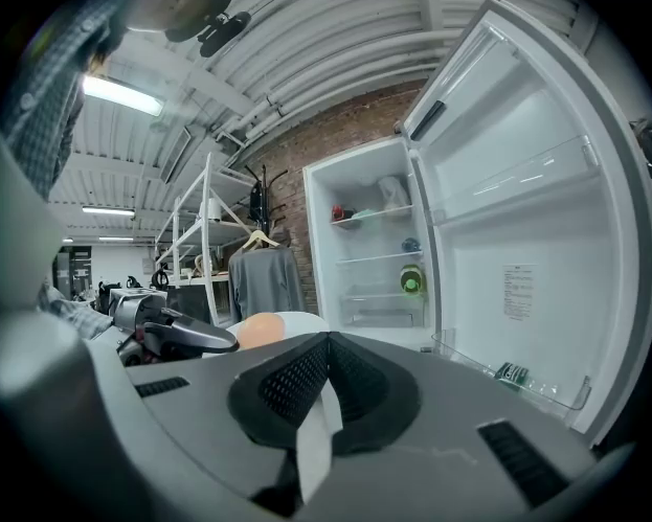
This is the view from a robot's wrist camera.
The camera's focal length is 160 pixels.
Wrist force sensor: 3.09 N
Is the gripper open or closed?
The gripper looks closed, with its black finger tips together.
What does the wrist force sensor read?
The wrist force sensor reads 3.09 N.
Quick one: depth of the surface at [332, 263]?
0.747 metres.
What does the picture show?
A wide-angle view over a gripper's black fingers shows an open white fridge with a few items inside, beside a brick wall, a white shelving rack and a hanging grey garment.
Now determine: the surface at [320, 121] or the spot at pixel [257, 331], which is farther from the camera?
The surface at [320, 121].
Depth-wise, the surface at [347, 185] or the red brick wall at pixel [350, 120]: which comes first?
The surface at [347, 185].
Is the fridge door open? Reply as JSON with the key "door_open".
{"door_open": true}
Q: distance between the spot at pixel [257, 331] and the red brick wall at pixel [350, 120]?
1.635 metres.
